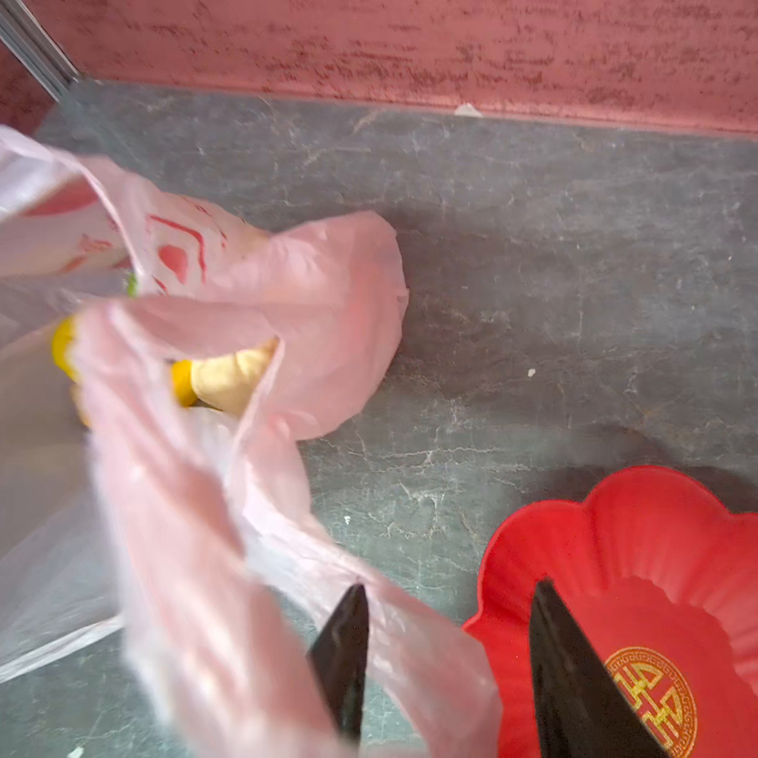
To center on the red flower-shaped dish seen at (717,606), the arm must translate right.
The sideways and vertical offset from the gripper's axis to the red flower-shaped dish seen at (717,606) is 181 millimeters to the right and 167 millimeters down.
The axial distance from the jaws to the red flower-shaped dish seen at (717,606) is 119 millimeters.
